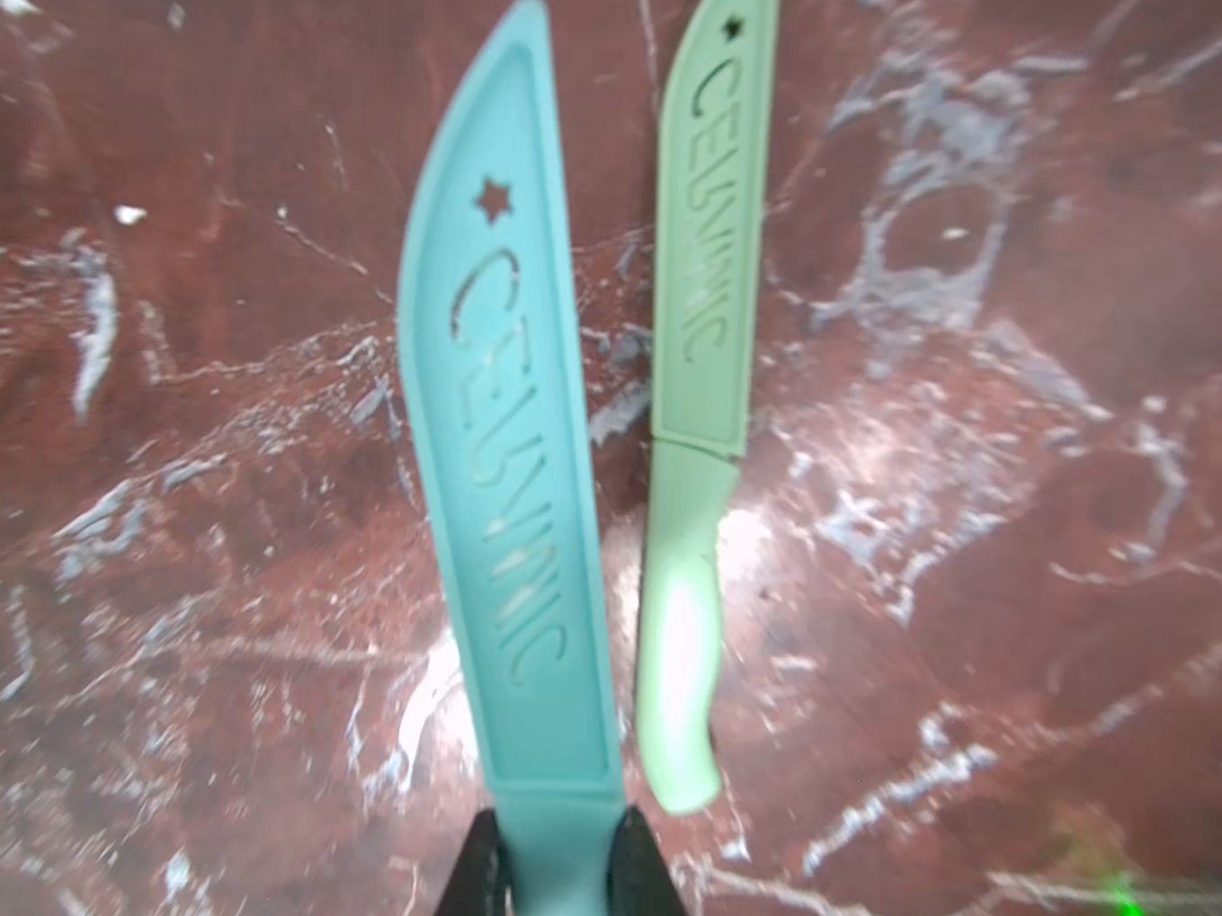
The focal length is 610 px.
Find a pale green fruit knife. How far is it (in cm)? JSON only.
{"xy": [715, 117], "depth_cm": 11.2}
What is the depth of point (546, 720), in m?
0.078
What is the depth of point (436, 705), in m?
0.162
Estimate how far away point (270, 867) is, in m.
0.187
